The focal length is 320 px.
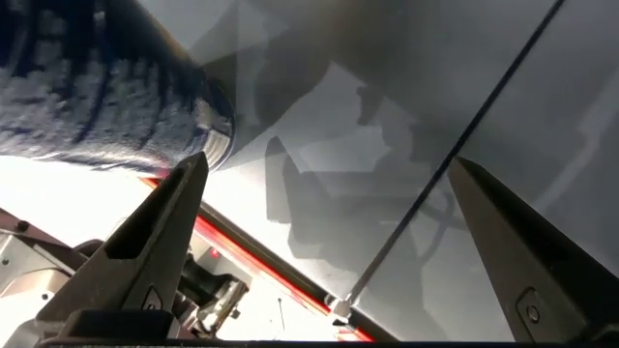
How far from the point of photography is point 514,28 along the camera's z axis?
0.683 ft

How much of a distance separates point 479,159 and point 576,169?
0.063 meters

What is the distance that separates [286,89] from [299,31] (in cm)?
4.1

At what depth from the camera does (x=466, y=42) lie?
208 millimetres

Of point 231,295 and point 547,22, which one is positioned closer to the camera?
point 547,22

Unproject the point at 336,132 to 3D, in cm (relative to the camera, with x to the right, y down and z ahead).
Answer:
(1.8, -2.6, 20.5)

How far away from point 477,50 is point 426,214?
0.113 meters

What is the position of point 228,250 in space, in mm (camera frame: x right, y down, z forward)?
(-53, 52, 211)

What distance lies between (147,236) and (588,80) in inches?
10.55

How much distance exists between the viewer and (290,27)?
0.212 metres

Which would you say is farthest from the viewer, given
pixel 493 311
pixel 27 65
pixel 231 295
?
pixel 231 295

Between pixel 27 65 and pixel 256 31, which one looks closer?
pixel 27 65

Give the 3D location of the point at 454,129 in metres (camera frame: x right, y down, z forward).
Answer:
(0.094, -0.029, 0.204)

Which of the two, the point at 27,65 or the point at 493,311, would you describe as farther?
the point at 493,311

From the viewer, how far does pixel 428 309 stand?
0.196 metres

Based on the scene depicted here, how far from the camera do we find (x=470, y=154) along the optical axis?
203 mm

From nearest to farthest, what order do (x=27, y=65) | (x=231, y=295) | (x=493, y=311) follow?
(x=27, y=65) < (x=493, y=311) < (x=231, y=295)

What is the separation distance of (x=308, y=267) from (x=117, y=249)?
13.7 cm

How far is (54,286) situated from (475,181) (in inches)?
14.70

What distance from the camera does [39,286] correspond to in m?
0.299

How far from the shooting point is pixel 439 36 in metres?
0.209

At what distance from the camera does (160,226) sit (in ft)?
0.281

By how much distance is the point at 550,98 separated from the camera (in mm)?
205
